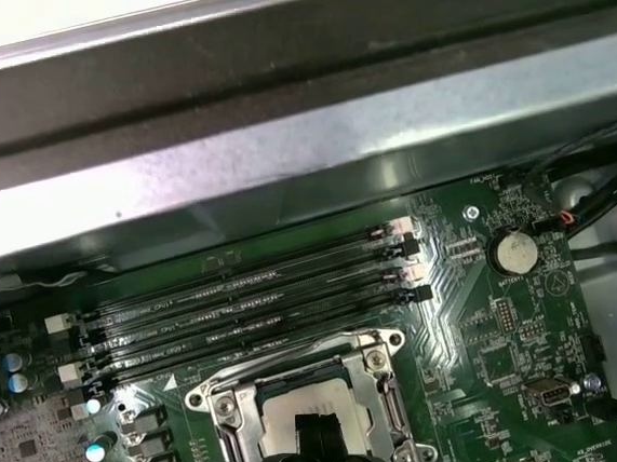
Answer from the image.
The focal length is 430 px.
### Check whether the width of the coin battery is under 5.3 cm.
Yes.

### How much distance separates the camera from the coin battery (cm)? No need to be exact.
20

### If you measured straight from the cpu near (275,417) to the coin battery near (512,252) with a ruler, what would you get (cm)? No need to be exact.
13

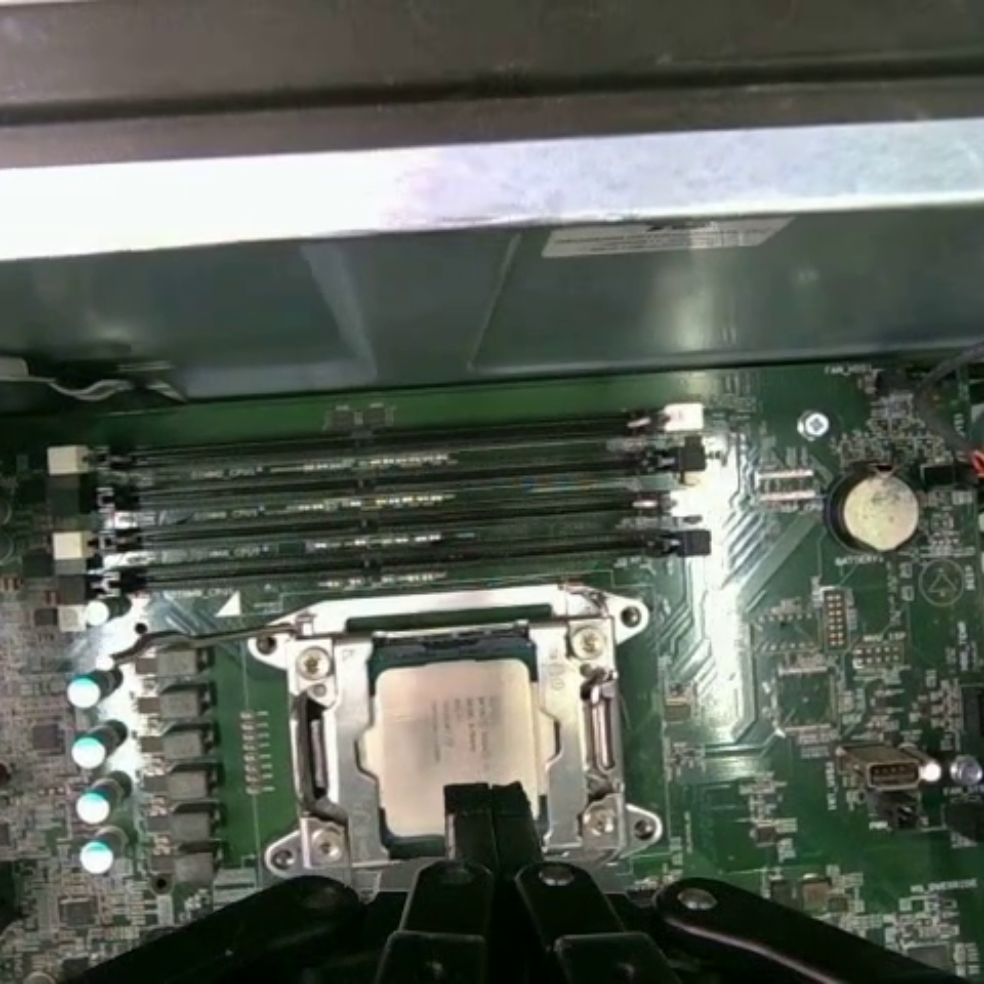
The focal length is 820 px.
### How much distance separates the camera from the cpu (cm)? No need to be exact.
20

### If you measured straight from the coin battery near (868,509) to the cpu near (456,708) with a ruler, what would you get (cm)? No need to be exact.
12

